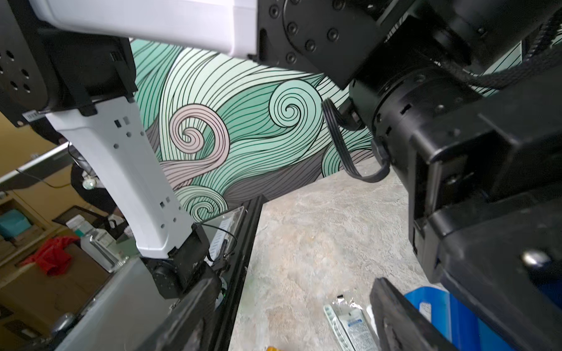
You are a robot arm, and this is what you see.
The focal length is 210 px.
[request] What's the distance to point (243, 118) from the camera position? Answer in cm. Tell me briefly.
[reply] Roughly 56.5 cm.
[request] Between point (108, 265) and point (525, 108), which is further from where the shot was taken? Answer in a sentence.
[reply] That would be point (108, 265).
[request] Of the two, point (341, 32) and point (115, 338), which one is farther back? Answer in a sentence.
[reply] Point (115, 338) is further.
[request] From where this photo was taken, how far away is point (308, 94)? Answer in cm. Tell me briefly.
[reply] 53.1 cm from the camera.
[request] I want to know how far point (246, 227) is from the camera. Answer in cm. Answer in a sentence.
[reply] The camera is 55.2 cm from point (246, 227).
